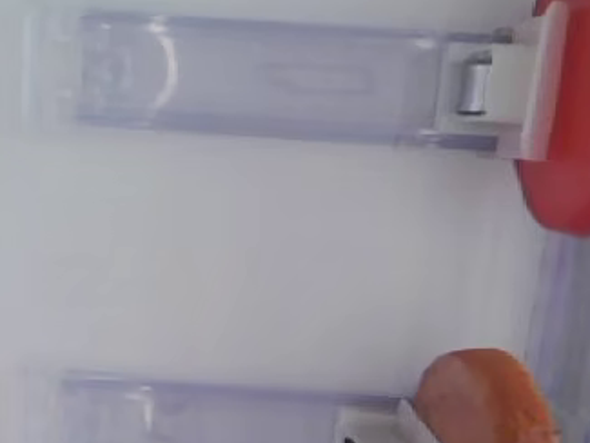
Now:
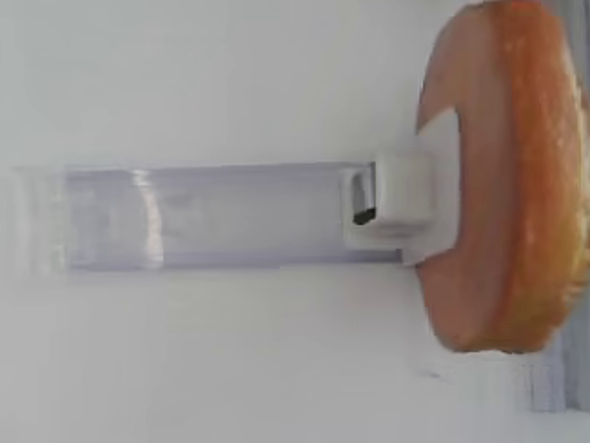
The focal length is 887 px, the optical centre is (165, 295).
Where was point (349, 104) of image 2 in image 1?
[356, 338]
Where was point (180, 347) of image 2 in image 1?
out of view
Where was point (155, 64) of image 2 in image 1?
[164, 275]
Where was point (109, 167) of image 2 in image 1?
[108, 373]
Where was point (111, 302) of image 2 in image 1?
out of view
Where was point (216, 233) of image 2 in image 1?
out of view
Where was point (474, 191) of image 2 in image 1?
out of view
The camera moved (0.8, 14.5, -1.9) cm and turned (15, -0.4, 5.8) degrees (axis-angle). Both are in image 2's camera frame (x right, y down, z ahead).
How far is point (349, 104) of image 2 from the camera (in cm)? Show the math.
Match in image 1: (356, 338)
Lens distortion: small
Corrected for the turn = (356, 338) rotated by (-15, 0.4, -5.8) degrees = (387, 558)
Shift in y = 558 - 104 = 454 px
Pixels from centre = 558 - 295 = 263 px
Depth = (focal length * move down - pixels from centre * move ahead) / shift = (887 * 14.5 - 263 * (-1.9)) / 454 = (12861.5 - (-499.7)) / 454 = 13361.2 / 454 = 29.4 cm
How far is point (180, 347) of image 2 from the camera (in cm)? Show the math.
Match in image 1: out of view, so can't triangulate
Depth ≈ 29.4 cm
